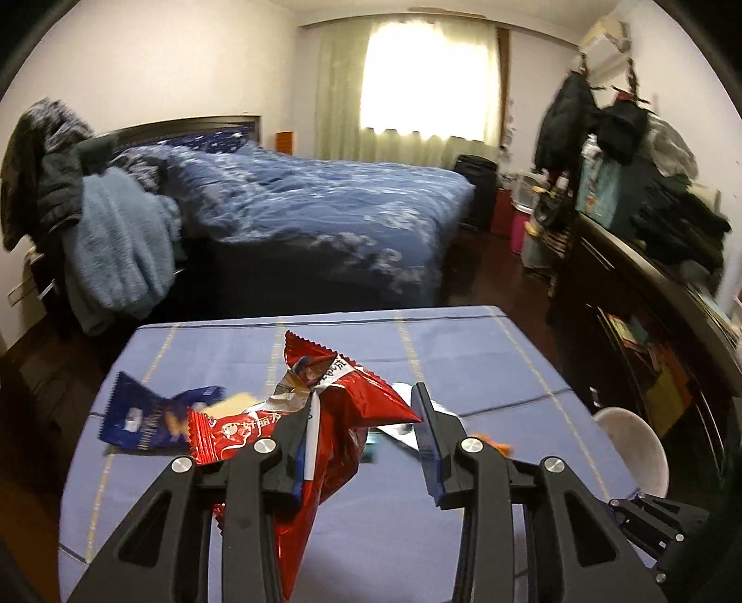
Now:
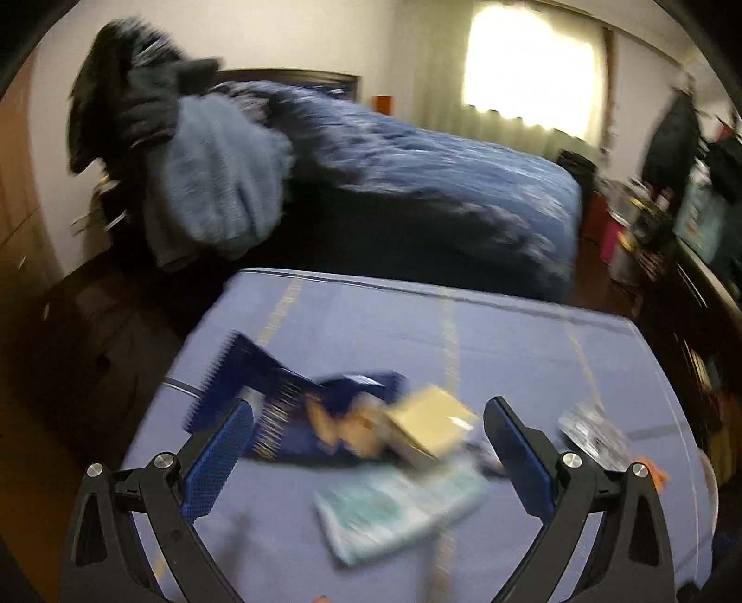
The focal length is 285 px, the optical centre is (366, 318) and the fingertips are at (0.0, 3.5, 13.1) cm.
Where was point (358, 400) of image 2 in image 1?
[192, 406]
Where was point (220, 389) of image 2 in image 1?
[116, 411]
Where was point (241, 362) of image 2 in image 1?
[126, 391]
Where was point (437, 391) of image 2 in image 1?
[242, 394]
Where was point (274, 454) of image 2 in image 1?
[148, 448]
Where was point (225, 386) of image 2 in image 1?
[118, 409]
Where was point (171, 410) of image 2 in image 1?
[92, 431]
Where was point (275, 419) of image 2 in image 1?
[149, 426]
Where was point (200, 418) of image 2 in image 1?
[105, 431]
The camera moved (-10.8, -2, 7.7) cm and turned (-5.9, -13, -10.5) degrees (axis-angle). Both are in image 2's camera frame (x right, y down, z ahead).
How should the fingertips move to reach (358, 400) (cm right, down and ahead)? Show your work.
Same point in image 1: (192, 406)
Lens distortion: too large to triangulate
Estimated depth ≈ 17.2 cm
Right of the camera ≈ -0.5 cm
Down from the camera ≈ 5.1 cm
Offset = (right, down, depth) - fingertips = (-0.5, 5.1, 17.2) - (0.0, 3.5, 13.1) = (-0.5, 1.6, 4.1) cm
Between the fingers? no
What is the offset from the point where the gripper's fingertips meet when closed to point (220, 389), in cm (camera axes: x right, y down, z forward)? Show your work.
Same point in image 1: (116, 411)
Lens distortion: too large to triangulate
Estimated depth ≈ 16.3 cm
Right of the camera ≈ -9.4 cm
Down from the camera ≈ 4.6 cm
Offset = (right, down, depth) - fingertips = (-9.4, 4.6, 16.3) - (0.0, 3.5, 13.1) = (-9.4, 1.1, 3.2) cm
Between the fingers? no
